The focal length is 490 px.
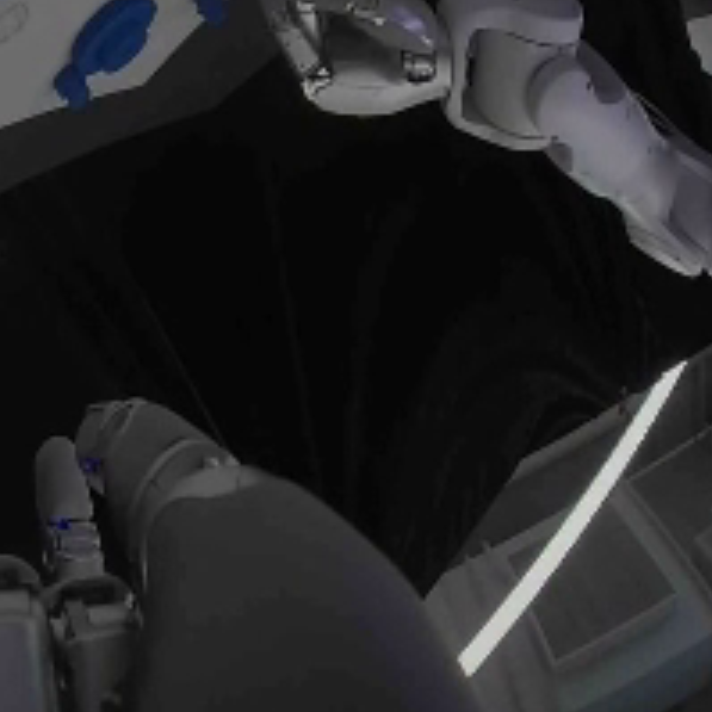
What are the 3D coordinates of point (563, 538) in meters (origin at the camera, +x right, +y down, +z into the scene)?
(0.849, 0.515, 1.836)

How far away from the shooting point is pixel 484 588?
240.3 centimetres

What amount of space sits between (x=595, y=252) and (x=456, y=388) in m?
0.562

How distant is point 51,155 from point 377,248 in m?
0.760

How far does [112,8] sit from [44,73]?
55 mm

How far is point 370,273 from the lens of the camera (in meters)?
1.088

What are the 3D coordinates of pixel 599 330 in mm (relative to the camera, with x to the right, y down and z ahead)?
(740, -95, 1454)

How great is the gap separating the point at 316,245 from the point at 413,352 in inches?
12.45

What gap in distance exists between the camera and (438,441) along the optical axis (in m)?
1.270

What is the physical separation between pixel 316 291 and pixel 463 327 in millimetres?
397

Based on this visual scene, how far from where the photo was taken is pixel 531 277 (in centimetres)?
130.0

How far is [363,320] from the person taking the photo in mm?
1100

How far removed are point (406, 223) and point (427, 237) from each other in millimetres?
63

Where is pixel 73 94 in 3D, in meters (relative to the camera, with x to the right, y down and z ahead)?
(-0.177, -0.158, 0.287)

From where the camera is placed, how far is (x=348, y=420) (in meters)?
1.134

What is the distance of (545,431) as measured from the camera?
1.541 meters

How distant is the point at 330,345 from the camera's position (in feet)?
3.522

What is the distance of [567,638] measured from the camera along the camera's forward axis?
224.7 cm
